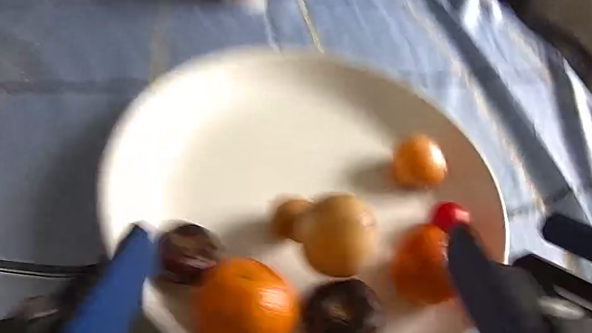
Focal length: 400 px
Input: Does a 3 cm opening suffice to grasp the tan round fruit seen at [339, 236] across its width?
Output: no
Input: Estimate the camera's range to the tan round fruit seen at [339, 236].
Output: 20.1 cm
